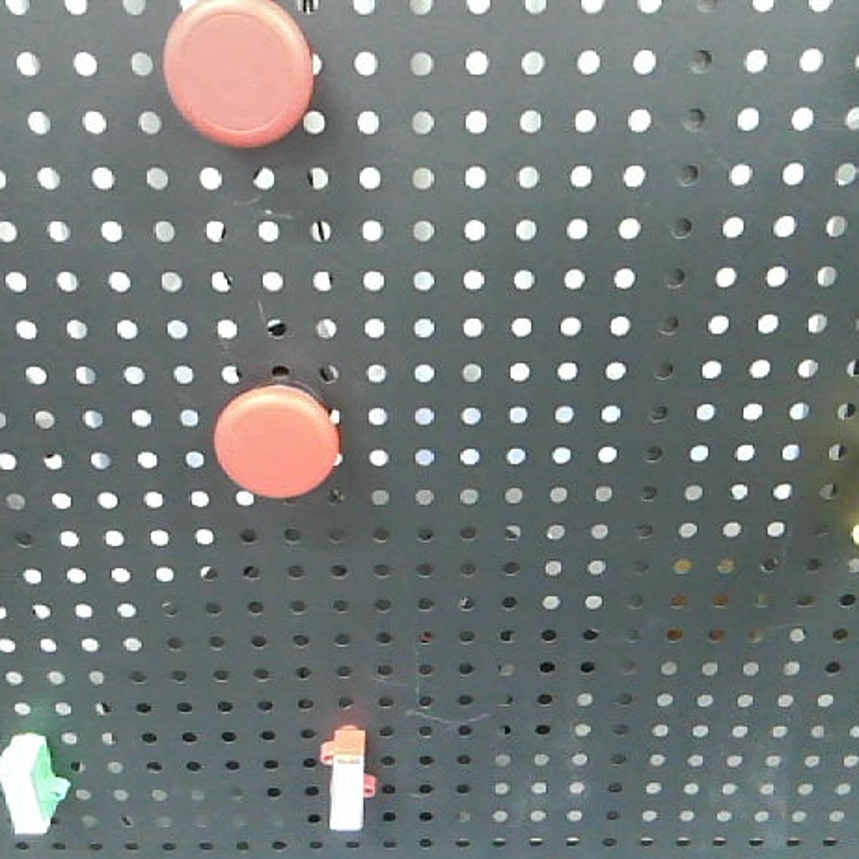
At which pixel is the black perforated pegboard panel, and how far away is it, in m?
(610, 317), 0.294 m
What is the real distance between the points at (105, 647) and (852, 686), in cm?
29.3
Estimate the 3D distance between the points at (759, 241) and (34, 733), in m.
0.327
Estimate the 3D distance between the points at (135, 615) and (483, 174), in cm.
20.5
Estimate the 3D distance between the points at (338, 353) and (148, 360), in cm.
6.2
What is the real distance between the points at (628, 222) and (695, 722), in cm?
20.7
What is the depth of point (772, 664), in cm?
36.0
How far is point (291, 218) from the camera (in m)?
0.279
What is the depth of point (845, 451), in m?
0.320
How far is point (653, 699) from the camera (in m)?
0.367
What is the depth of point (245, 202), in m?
0.277
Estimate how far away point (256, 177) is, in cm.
27.4
